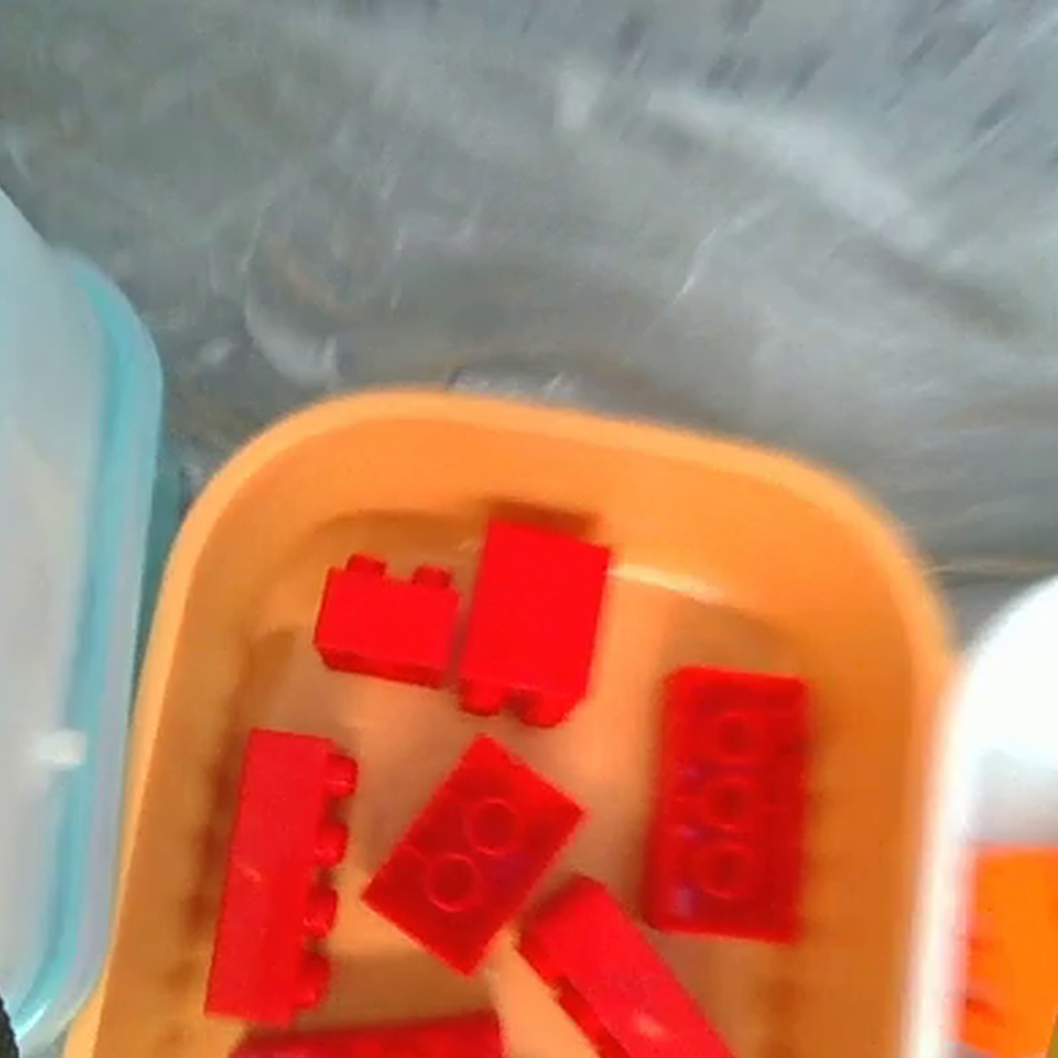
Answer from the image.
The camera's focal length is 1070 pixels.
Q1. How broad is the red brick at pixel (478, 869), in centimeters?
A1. 3.1 centimeters.

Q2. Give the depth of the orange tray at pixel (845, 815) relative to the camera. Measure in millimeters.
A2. 243 millimeters.

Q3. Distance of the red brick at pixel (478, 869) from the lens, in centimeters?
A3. 24.6 centimeters.

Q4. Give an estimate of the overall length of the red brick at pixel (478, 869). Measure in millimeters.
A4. 47 millimeters.

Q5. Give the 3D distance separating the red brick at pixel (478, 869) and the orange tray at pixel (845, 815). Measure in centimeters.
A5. 8.5 centimeters.

